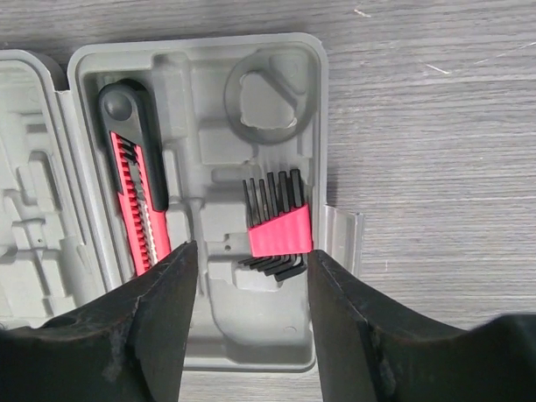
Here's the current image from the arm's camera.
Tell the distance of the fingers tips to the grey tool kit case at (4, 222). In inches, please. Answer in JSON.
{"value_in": 6.8}
